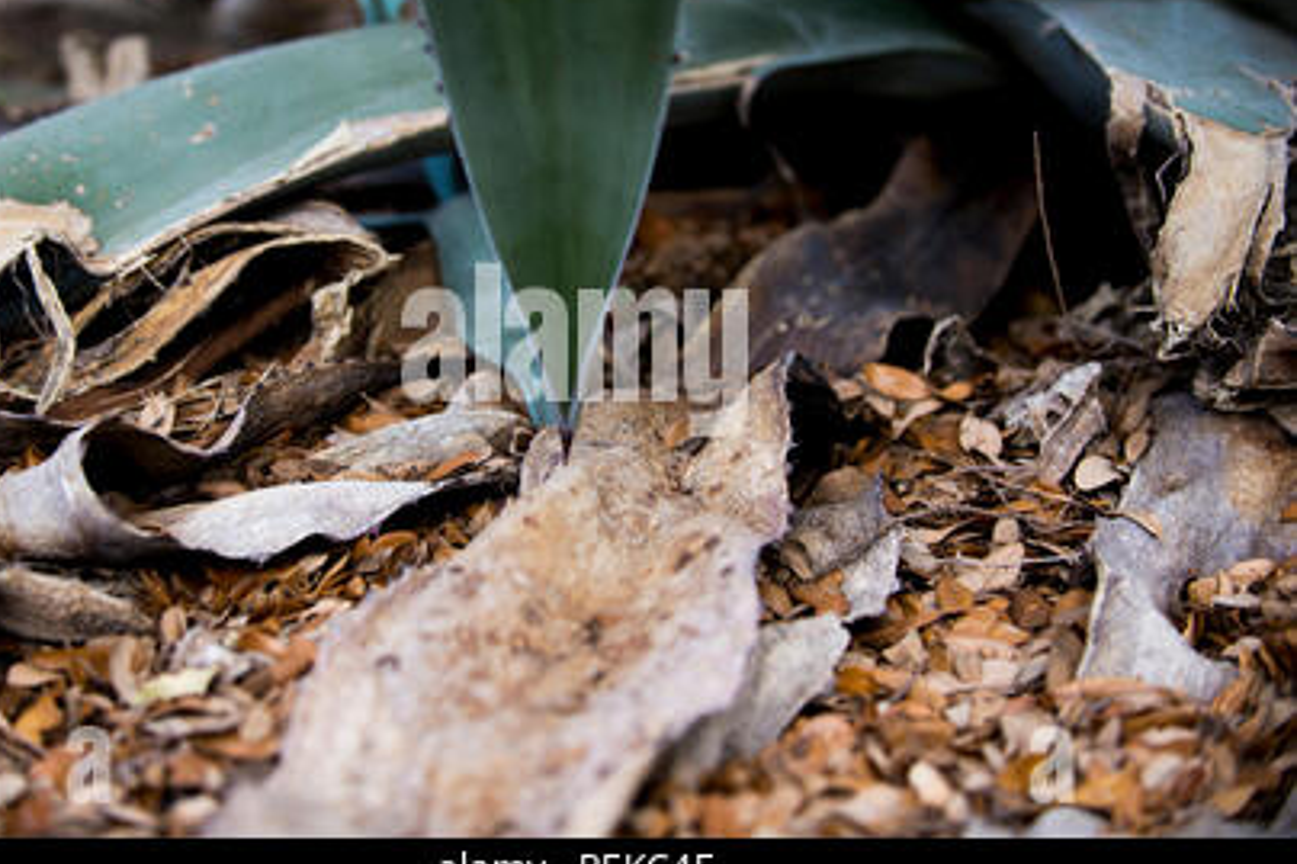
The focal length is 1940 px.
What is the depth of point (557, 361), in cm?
78.6
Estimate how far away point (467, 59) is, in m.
0.755
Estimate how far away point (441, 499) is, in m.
0.810
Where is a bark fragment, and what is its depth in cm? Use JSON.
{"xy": [544, 643], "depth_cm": 71.1}
